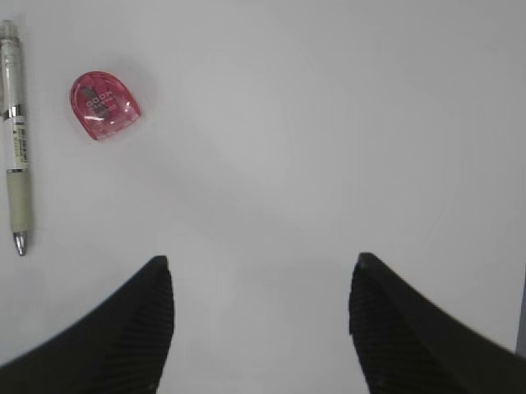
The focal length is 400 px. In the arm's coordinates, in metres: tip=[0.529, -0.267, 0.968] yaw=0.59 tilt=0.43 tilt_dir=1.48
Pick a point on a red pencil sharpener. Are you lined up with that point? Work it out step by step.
Red pencil sharpener: at (103, 107)
Where the gripper would land: (187, 193)
Offset right in the image ≈ -0.054 m
Offset up in the image ≈ 0.060 m
Image right, in the arm's axes = (cos(yaw), sin(yaw)) = (cos(0.59), sin(0.59)) = (0.831, 0.556)
Image up, in the arm's axes = (-sin(yaw), cos(yaw)) = (-0.556, 0.831)
Move = offset right × image right + offset up × image up = -0.054 × (0.831, 0.556) + 0.060 × (-0.556, 0.831) = (-0.078, 0.020) m
New position = tip + move = (0.529, -0.267) + (-0.078, 0.020) = (0.451, -0.247) m
Length of the move = √((-0.078)² + 0.020²) = 0.081 m
Lined up (within 0.02 m)? 0.081 ≥ 0.02, so no
